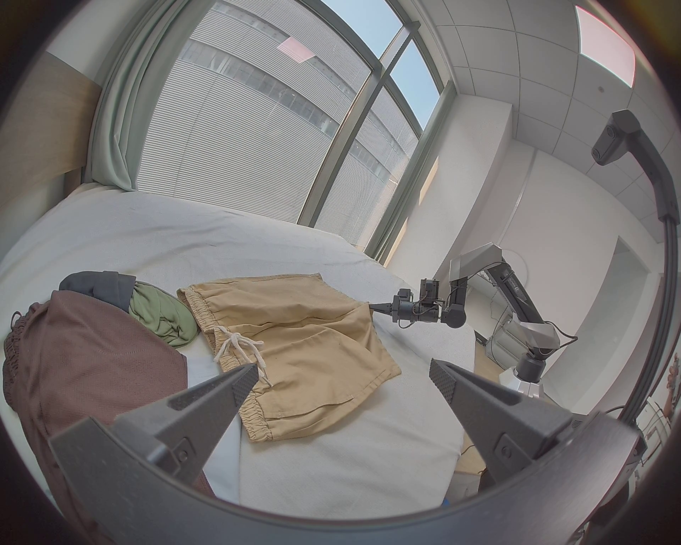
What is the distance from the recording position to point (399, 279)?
1.335 metres

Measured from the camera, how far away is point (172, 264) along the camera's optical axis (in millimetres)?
354

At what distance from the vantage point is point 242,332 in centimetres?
28.7

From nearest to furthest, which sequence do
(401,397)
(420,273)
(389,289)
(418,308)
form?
(401,397), (418,308), (389,289), (420,273)

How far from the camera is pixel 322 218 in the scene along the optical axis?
168.9 centimetres

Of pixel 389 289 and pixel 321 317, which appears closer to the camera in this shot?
pixel 321 317

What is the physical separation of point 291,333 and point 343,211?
5.421ft

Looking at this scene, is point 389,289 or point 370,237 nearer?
point 389,289

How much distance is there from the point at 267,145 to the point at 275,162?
13.4 centimetres

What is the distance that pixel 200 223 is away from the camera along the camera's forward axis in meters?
0.637

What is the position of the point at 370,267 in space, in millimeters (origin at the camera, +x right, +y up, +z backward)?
(207, 37, -1244)

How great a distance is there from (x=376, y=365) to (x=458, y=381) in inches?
13.11

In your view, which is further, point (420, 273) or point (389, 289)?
point (420, 273)

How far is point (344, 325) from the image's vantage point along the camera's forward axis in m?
0.443

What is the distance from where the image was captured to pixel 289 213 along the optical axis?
4.965 feet

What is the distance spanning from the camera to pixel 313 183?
150.5cm

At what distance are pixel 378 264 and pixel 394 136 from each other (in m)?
1.489

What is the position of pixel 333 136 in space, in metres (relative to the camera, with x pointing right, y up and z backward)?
(-0.055, 1.160, -1.342)

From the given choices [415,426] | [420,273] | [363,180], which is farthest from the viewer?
[420,273]

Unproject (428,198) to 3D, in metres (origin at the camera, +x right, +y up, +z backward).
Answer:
(1.062, 0.895, -1.975)

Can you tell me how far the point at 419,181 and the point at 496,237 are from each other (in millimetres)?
1375

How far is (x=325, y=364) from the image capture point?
34.0 cm

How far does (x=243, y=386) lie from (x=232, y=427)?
0.611 ft
